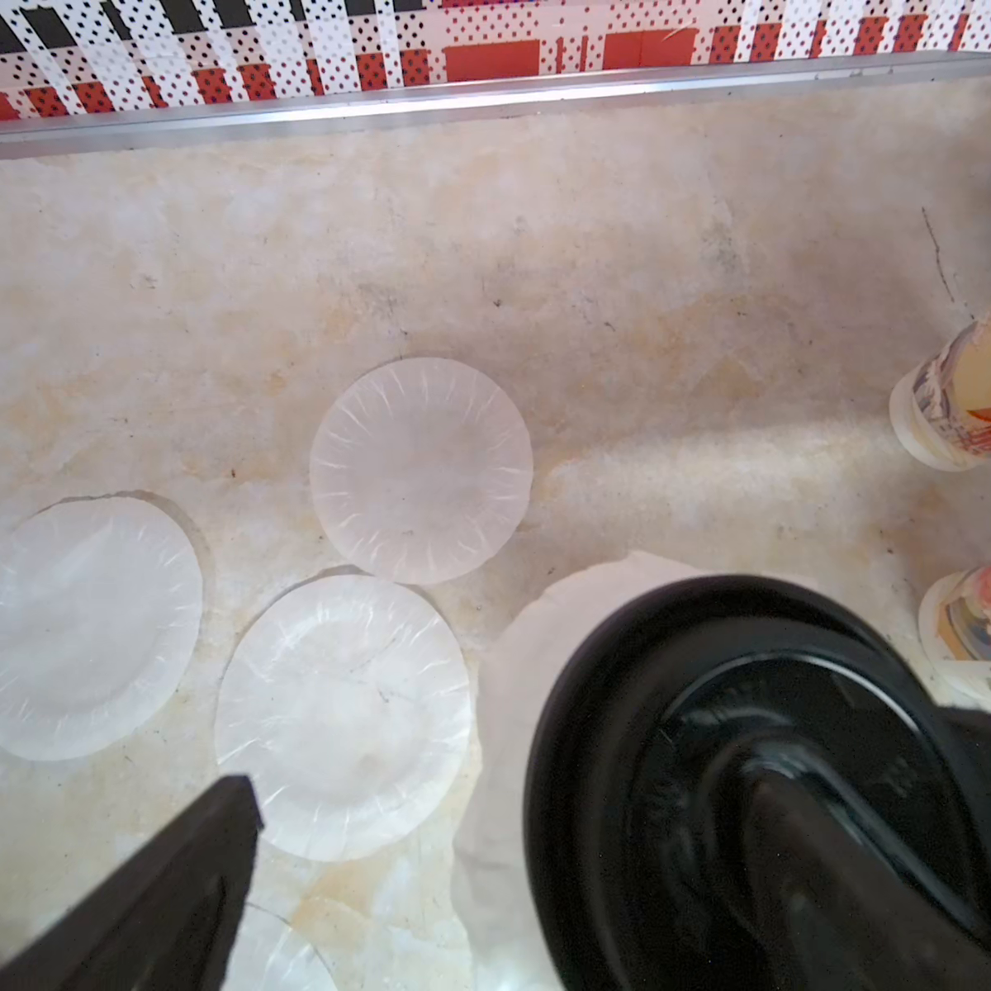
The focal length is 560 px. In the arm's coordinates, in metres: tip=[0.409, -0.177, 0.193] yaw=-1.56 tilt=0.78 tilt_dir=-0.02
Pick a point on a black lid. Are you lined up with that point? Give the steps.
Black lid: pixel (638, 685)
Where the gripper would land if lowered vertically: (494, 790)
Gap right in the image: about 0.025 m
Gap up in the image: about 0.018 m
Image right, in the arm's axes = (cos(yaw), sin(yaw)) = (cos(-1.56), sin(-1.56)) = (0.011, -1.000)
Image up, in the arm's axes = (-sin(yaw), cos(yaw)) = (1.000, 0.011)
Move = gap right * image right + gap up * image up = 0.025 * (0.011, -1.000) + 0.018 * (1.000, 0.011) = (0.018, -0.025) m
New position = tip + move = (0.409, -0.177) + (0.018, -0.025) = (0.427, -0.202) m
Distance to move = sqrt(0.018^2 + (-0.025)^2) = 0.031 m
Lined up (within 0.02 m)? 0.031 >= 0.02, so no
